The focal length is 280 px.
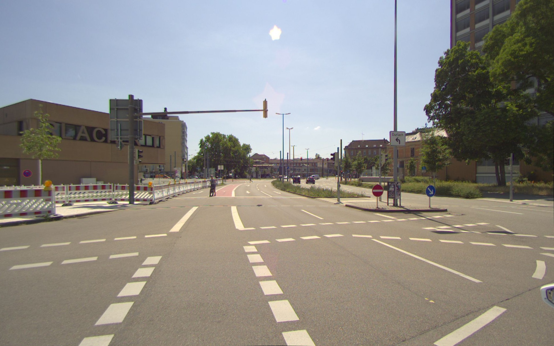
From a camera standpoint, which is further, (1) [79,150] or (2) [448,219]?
(1) [79,150]

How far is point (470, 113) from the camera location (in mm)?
30078

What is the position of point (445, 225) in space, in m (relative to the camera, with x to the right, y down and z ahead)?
(5.56, 1.60, 9.46)

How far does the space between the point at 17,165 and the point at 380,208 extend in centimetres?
2699

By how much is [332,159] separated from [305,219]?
10.2 meters

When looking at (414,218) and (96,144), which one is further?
(96,144)

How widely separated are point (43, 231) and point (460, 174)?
53076mm

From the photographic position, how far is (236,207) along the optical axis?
1305 cm

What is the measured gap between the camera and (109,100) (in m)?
16.9

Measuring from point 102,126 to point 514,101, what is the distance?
1546 inches

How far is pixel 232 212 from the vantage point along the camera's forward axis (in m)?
11.4

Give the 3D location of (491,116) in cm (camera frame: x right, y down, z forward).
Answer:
(1971, -524, 2631)

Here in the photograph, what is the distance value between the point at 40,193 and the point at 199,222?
261 inches

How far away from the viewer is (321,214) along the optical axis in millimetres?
11311

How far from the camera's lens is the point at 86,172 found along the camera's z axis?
87.2 feet

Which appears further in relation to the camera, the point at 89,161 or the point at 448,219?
the point at 89,161

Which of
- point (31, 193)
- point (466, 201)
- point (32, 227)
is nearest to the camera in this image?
point (32, 227)

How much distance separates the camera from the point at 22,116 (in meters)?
23.5

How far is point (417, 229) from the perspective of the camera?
27.2 feet

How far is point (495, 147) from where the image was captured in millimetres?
27797

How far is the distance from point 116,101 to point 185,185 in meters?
13.8

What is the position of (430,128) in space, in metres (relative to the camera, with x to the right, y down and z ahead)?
(15.93, -4.75, 29.94)

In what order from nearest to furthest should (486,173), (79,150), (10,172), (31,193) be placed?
1. (31,193)
2. (10,172)
3. (79,150)
4. (486,173)
